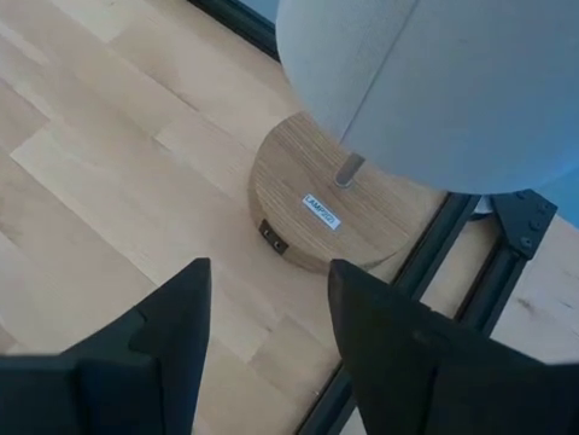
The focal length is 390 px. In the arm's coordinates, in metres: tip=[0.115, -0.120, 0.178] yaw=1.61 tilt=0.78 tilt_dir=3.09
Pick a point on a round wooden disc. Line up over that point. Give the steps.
Round wooden disc: pixel (379, 207)
Where the gripper would land: (228, 350)
Offset right in the image ≈ 0.114 m
Offset up in the image ≈ 0.104 m
Image right, in the arm's axes = (cos(yaw), sin(yaw)) = (cos(1.61), sin(1.61)) = (-0.039, 0.999)
Image up, in the arm's axes = (-sin(yaw), cos(yaw)) = (-0.999, -0.039)
Move = offset right × image right + offset up × image up = 0.114 × (-0.039, 0.999) + 0.104 × (-0.999, -0.039) = (-0.108, 0.110) m
Target = tip + move = (0.115, -0.120) + (-0.108, 0.110) = (0.007, -0.010) m
Distance to move = √((-0.108)² + 0.110²) = 0.154 m
Lined up before the move (within 0.02 m)? 0.154 ≥ 0.02, so no
